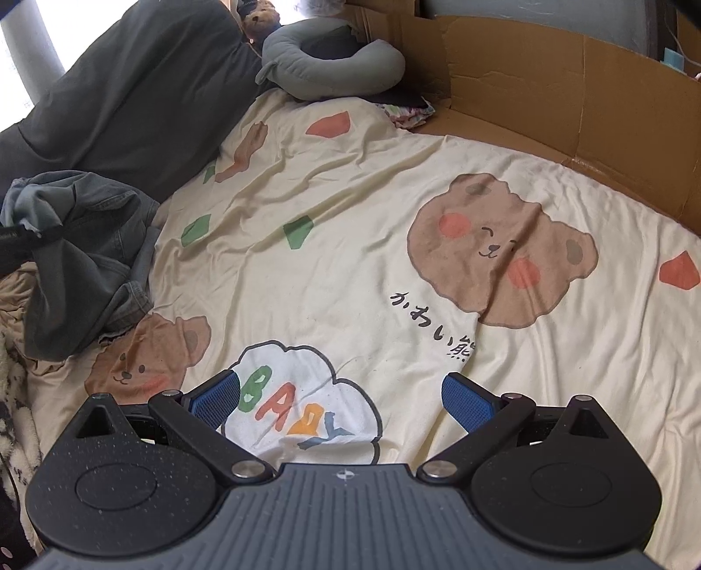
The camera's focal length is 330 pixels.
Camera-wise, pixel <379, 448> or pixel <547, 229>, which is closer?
Pixel <379, 448>.

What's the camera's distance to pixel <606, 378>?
20.6 centimeters.

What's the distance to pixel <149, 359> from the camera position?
33.5 centimeters.

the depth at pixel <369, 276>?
33.5 centimeters.

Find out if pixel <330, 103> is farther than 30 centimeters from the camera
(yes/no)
Yes.

